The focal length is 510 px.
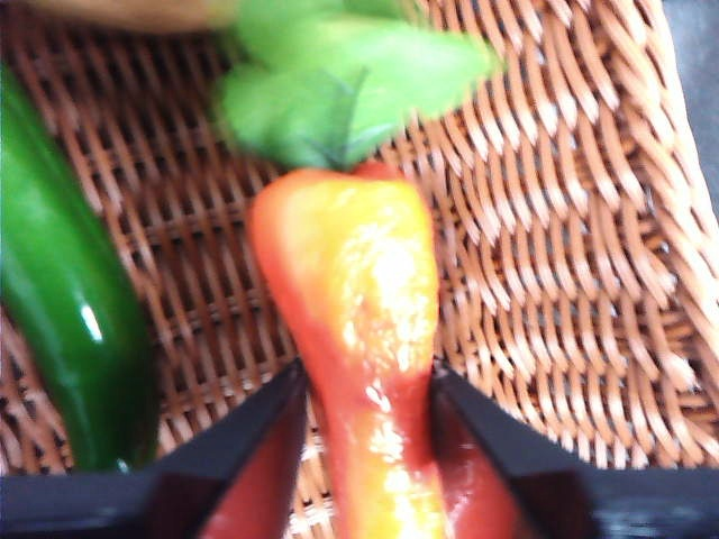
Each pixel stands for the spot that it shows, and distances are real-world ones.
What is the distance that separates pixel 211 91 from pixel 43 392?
9.0 centimetres

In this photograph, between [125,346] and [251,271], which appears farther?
[251,271]

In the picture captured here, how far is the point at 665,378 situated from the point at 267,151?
0.113 metres

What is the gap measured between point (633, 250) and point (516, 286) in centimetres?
3.2

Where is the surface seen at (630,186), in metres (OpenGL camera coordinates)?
(0.062, 0.020, -0.122)

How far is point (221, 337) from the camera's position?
140mm

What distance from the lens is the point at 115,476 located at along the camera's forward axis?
5.7 cm

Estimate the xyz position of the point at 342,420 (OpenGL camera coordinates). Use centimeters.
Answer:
(-0.5, -2.9, -9.9)

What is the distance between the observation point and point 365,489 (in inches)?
3.93

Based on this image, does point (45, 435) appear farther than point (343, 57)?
Yes

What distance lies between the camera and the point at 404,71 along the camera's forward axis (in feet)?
0.371

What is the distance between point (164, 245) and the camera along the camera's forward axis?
0.446 feet

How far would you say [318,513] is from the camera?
0.072 m

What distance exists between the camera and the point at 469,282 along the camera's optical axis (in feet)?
0.493

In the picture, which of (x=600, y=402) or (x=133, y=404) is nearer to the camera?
(x=133, y=404)

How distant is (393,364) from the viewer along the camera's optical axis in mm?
100

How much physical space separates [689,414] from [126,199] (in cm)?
15.3

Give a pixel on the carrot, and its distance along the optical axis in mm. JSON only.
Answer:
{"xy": [361, 337], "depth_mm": 99}
